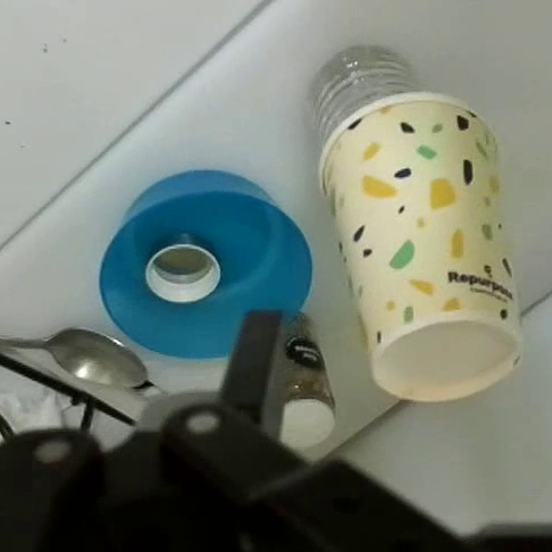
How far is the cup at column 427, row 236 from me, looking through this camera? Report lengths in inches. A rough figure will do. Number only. 13
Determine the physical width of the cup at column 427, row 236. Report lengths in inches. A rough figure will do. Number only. 3
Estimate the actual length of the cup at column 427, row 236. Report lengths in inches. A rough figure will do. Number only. 5
